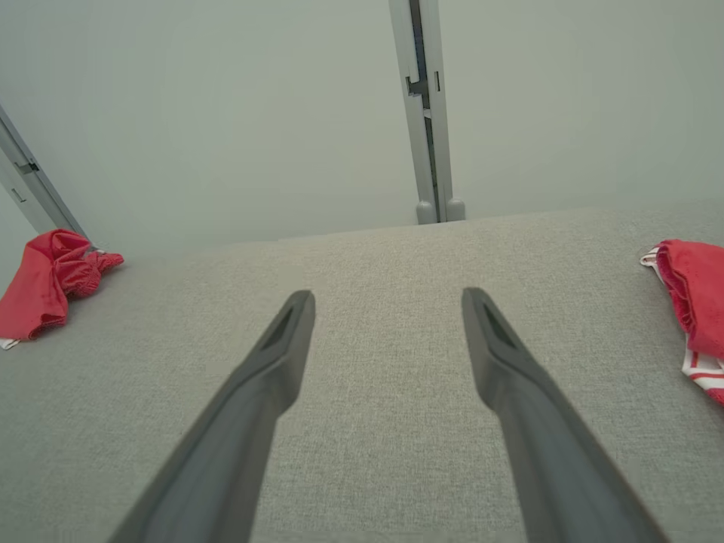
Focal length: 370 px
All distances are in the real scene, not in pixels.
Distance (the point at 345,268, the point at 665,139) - 69.2 cm
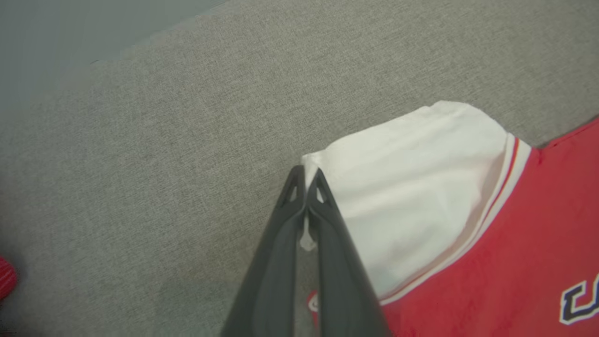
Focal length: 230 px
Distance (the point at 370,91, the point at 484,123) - 7.3 cm
